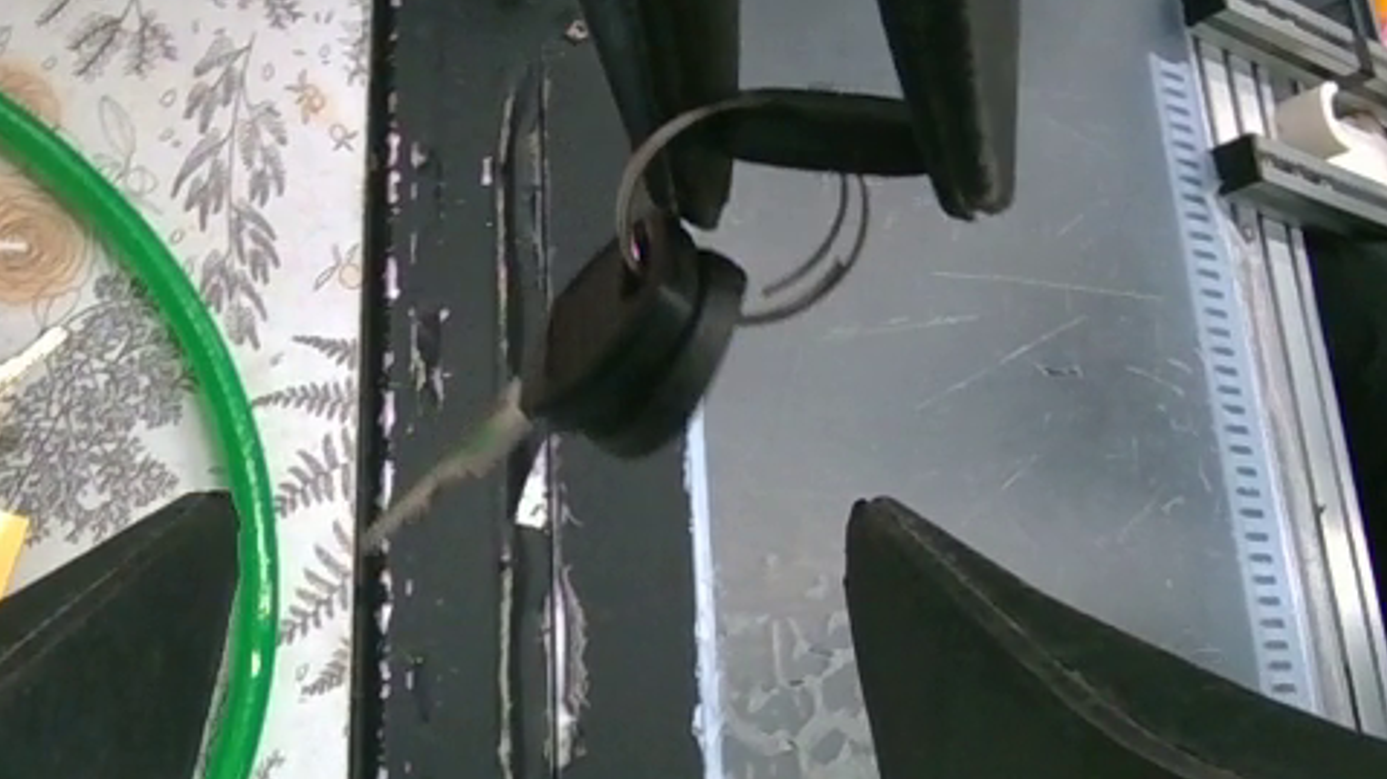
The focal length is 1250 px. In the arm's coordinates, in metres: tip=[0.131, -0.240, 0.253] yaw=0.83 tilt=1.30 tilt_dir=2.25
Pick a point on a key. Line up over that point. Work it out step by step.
Key: pixel (618, 377)
Where the gripper would land: (540, 517)
Offset right in the image ≈ -0.011 m (as if seen from straight overhead; perspective puts the point's pixel right of the landing spot)
Offset up in the image ≈ 0.003 m
Image right, in the arm's axes = (cos(yaw), sin(yaw)) = (cos(0.83), sin(0.83)) = (0.675, 0.738)
Image up, in the arm's axes = (-sin(yaw), cos(yaw)) = (-0.738, 0.675)
Move = offset right * image right + offset up * image up = -0.011 * (0.675, 0.738) + 0.003 * (-0.738, 0.675) = (-0.010, -0.006) m
Goal = tip + move = (0.131, -0.240) + (-0.010, -0.006) = (0.121, -0.246) m
Length of the move = sqrt((-0.010)^2 + (-0.006)^2) = 0.012 m
Lined up already (within 0.02 m)? 0.012 < 0.02, so yes
